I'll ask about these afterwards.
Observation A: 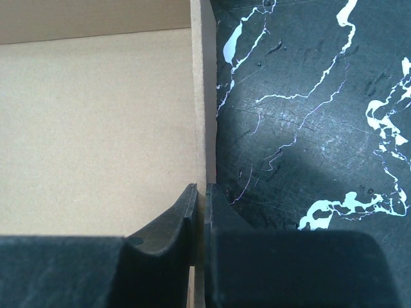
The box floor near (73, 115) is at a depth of 21 centimetres.
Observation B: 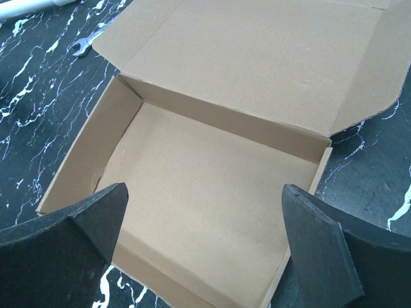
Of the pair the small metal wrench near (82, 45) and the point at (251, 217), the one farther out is the small metal wrench near (82, 45).
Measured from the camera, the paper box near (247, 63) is 30 centimetres away.
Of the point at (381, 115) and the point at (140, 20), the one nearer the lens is the point at (381, 115).
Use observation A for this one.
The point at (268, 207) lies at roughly 18 centimetres from the camera.
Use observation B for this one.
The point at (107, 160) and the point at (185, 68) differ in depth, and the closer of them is the point at (185, 68).
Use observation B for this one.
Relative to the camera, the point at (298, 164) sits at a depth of 30 centimetres.
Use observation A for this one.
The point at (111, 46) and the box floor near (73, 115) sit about 6 centimetres from each other.
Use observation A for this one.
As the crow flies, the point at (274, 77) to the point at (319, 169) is 7 centimetres.
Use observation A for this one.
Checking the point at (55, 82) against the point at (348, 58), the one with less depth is the point at (348, 58).
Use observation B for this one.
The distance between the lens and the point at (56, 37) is 50 centimetres.
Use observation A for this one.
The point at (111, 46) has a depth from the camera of 20 centimetres.
